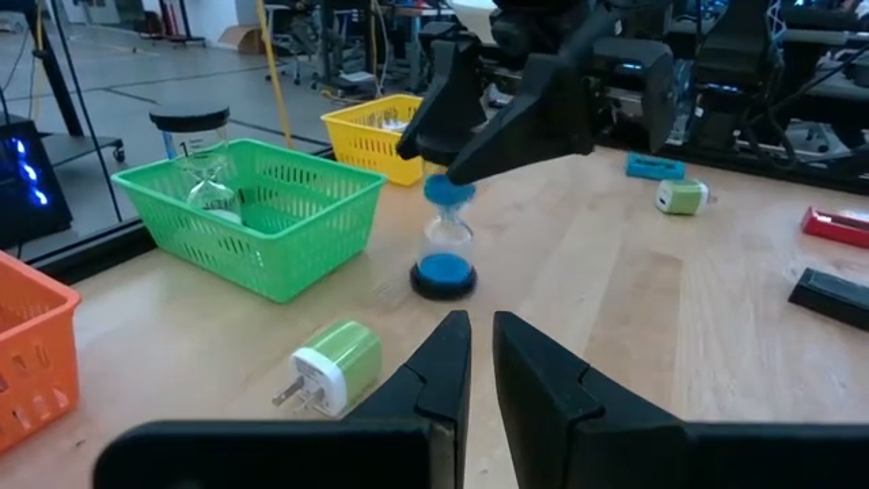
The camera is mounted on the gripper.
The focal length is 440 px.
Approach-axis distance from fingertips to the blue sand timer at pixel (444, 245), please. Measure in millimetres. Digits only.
170

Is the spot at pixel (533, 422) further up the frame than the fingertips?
no

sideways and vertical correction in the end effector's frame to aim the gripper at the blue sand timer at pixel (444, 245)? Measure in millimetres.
7 to the left, 39 down

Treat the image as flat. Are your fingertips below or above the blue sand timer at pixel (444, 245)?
below

